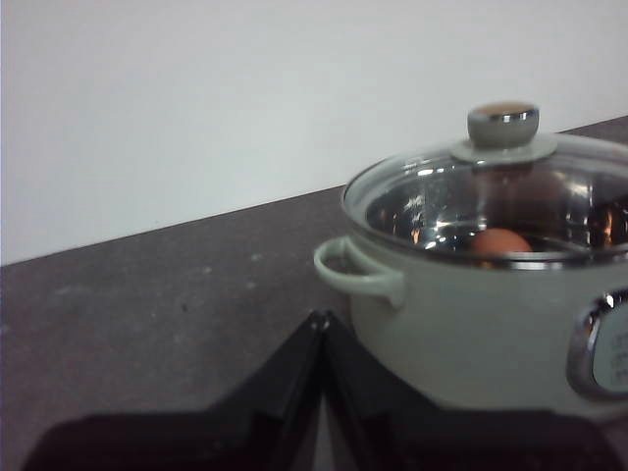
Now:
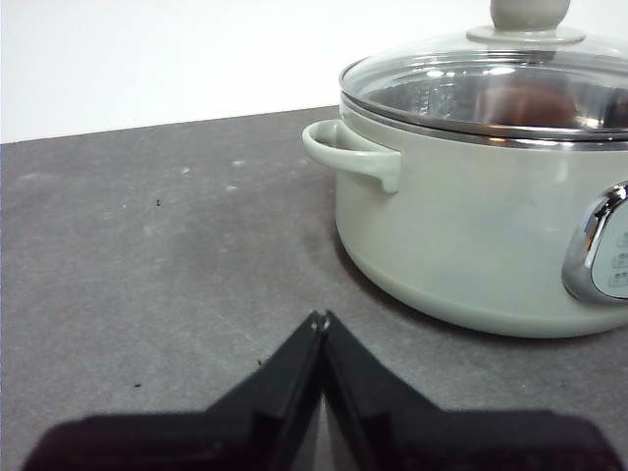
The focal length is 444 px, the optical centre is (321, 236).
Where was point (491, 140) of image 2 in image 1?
[482, 264]
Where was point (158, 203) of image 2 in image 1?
[184, 308]
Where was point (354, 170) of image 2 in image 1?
[363, 291]
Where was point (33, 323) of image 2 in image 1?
hidden
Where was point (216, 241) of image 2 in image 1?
[241, 346]
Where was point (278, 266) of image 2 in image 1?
hidden
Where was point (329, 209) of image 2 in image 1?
[345, 301]
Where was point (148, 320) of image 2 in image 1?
hidden
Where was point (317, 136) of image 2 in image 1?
[327, 256]
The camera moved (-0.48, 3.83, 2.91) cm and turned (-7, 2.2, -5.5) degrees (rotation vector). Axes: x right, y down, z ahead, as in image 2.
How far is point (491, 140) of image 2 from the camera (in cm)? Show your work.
Same point in image 1: (482, 264)
Lens distortion: small
Corrected for the turn = (482, 264) rotated by (7, -2.2, 5.5) degrees = (462, 224)
Disparity in y = 224 − 140 = 84 px
Pixels from centre = 224 − 236 = -12 px
Depth = (focal length × move down − pixels from centre × move ahead) ÷ disparity = (444 × 3.83 − (-12) × 2.91) ÷ 84 = (1700.52 − (-34.92)) ÷ 84 = 1735.44 ÷ 84 = 20.7 cm
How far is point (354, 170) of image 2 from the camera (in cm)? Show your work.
Same point in image 1: (363, 291)
Lens distortion: small
Corrected for the turn = (363, 291) rotated by (7, -2.2, 5.5) degrees = (343, 239)
Disparity in y = 239 − 170 = 69 px
Pixels from centre = 239 − 236 = 3 px
Depth = (focal length × move down − pixels from centre × move ahead) ÷ disparity = (444 × 3.83 − 3 × 2.91) ÷ 69 = (1700.52 − 8.73) ÷ 69 = 1691.79 ÷ 69 = 24.5 cm
